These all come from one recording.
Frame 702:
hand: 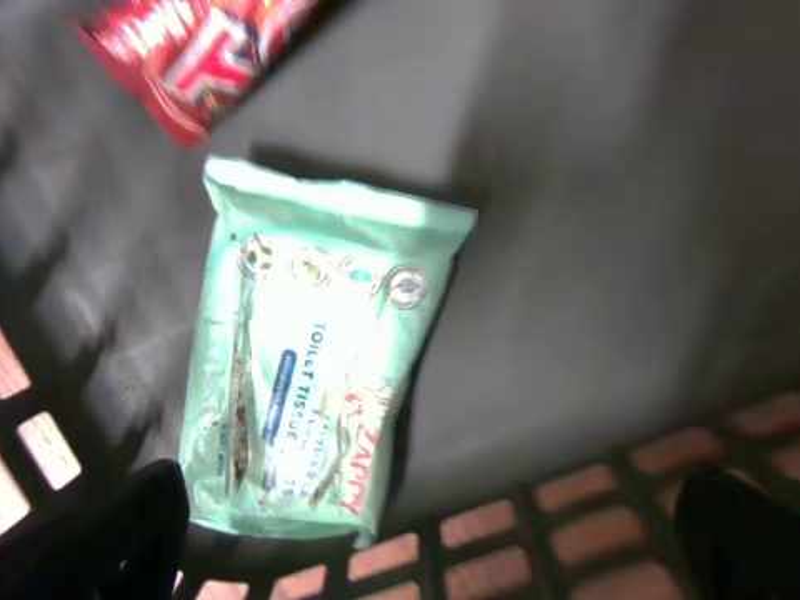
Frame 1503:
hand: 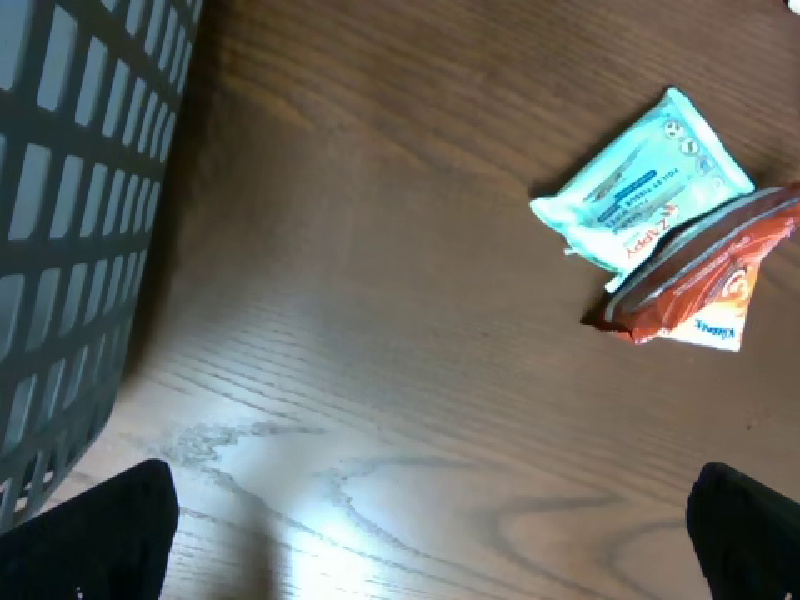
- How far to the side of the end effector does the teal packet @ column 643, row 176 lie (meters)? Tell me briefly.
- I'd say 0.135 meters to the right.
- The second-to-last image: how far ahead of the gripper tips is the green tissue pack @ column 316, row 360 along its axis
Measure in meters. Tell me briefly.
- Estimated 0.081 meters.
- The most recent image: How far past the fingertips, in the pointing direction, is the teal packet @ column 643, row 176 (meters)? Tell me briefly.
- Roughly 0.268 meters ahead of the tips.
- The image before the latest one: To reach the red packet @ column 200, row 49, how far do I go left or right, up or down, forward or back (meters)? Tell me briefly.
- Estimate: 0.067 meters to the left, 0.069 meters up and 0.106 meters forward.
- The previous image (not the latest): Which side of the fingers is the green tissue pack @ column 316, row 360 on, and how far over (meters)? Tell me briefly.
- 0.036 meters to the left or so.
